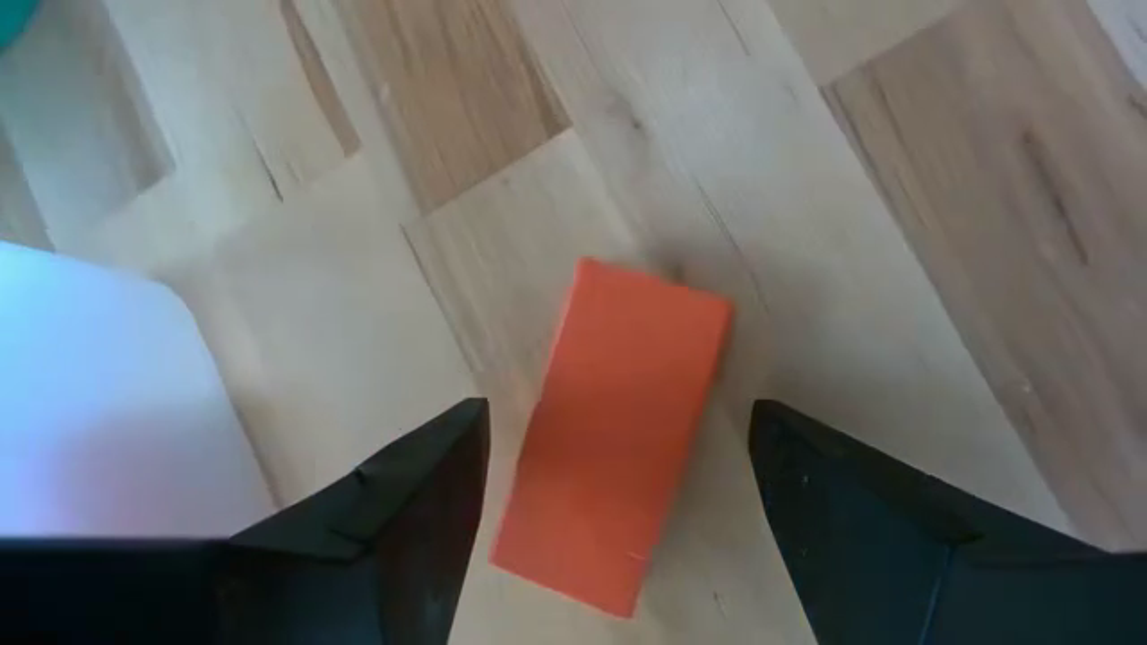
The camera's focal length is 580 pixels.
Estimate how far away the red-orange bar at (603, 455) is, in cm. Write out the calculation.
True size ≈ 6.0 cm
Edge pixels: (561, 593), (659, 279)
Apparent size = √((659 - 561)² + (593 - 279)²) = 329 px
Distance = focal length × true size / apparent size = 580 × 6.0 / 329 = 10.6 cm
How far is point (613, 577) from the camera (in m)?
0.103
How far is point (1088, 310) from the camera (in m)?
0.097
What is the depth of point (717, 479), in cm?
11.2
